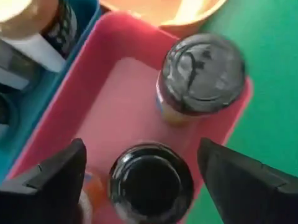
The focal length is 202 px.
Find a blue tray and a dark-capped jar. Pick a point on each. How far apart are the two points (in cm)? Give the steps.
Blue tray: pixel (77, 37), depth ≈ 17.8 cm
Dark-capped jar: pixel (151, 183), depth ≈ 9.8 cm
Gap in the image plane ≈ 11.5 cm
Depth gap = 17.8 − 9.8 = 8.0 cm
Total distance = √(gap in the image plane² + depth gap²) = √(11.5² + 8.0²) = 14.0 cm
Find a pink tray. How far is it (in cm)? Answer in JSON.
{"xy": [115, 87], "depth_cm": 21.7}
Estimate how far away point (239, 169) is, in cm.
7.2
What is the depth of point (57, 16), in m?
0.139
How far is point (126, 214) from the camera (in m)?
0.098
